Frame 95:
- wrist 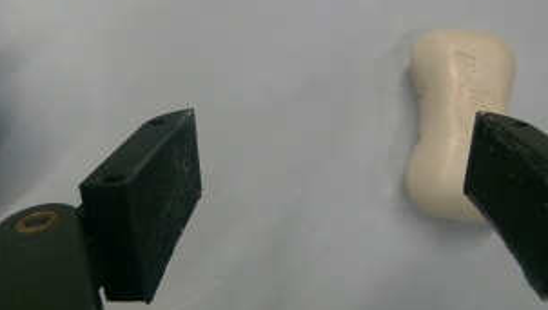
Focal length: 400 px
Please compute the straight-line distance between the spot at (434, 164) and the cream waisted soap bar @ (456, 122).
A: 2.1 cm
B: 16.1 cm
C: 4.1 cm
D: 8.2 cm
A
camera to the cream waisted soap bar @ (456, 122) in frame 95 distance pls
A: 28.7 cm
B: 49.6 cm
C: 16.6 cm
C
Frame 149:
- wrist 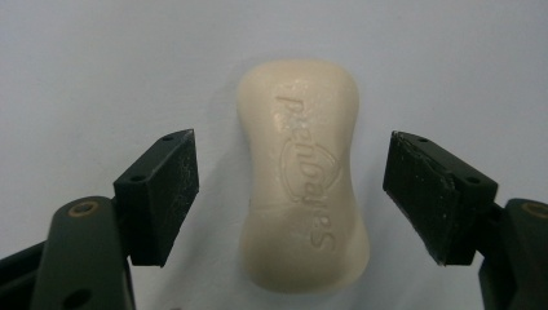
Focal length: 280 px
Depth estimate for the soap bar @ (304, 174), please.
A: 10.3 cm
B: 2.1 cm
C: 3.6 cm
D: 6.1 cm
A
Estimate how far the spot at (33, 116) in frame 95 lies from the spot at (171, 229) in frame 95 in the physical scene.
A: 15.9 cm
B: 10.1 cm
A
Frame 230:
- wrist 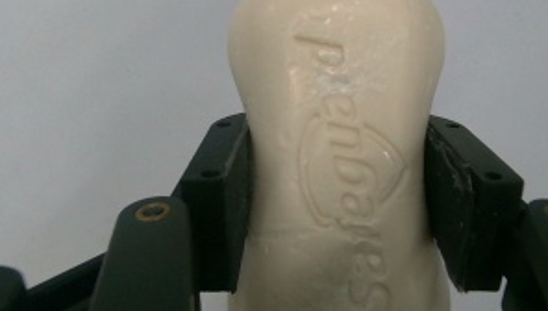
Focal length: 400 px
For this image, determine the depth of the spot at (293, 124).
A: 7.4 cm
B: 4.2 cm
A
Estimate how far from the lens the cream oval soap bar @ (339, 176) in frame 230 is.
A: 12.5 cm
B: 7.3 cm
B
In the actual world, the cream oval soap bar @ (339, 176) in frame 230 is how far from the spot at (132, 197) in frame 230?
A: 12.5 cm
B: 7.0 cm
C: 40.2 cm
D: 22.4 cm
A
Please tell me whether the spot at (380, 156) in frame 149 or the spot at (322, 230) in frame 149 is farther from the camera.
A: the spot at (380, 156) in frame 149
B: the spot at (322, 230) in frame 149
A
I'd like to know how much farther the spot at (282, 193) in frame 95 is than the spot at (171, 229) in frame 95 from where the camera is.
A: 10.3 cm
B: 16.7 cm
A
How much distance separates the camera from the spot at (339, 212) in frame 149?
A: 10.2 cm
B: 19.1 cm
A
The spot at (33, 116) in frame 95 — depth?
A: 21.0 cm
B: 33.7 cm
A
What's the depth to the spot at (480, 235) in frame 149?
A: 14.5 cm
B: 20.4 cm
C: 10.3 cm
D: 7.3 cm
D
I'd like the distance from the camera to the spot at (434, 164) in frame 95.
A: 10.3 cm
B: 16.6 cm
B
